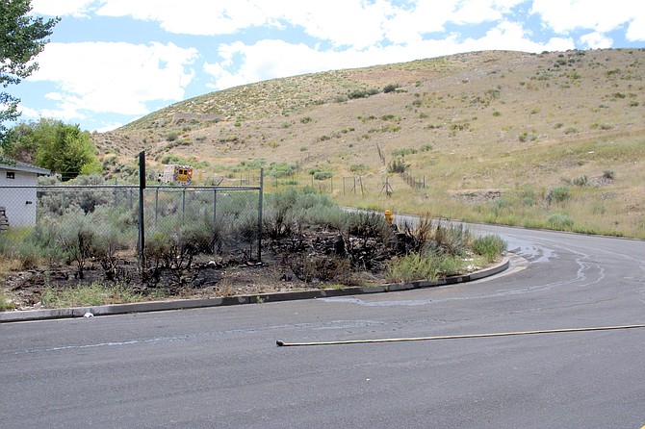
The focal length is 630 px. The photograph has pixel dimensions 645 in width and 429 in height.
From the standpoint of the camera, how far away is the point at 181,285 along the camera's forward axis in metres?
12.2

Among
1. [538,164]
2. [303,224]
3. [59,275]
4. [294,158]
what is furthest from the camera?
[294,158]

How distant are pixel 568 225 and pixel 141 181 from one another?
81.6 feet

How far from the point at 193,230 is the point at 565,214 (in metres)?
23.6

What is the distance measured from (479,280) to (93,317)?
8.99 m

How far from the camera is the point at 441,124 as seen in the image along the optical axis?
2808 inches

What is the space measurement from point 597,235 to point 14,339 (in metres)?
26.4

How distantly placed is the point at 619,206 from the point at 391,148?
111 feet

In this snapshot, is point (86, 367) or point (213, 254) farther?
point (213, 254)

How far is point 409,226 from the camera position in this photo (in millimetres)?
18281

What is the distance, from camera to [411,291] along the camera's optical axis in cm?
1337

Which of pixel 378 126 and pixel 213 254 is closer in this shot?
pixel 213 254

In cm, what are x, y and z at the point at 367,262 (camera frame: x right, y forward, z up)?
(105, 1489, -112)

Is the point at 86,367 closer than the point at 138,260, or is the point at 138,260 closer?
the point at 86,367

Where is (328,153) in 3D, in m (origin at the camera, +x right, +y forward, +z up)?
(0.67, 67.69, 6.54)

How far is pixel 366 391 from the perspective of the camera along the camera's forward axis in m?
6.32

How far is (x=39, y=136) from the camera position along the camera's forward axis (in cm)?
4806

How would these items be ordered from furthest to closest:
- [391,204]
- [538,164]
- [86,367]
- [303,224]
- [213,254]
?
[538,164]
[391,204]
[303,224]
[213,254]
[86,367]

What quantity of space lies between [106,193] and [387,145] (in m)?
42.9

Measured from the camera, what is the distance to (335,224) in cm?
2020

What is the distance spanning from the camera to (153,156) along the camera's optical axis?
73.6 m

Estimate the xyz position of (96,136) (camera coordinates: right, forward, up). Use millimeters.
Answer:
(-28424, 79625, 9879)

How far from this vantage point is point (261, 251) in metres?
16.2
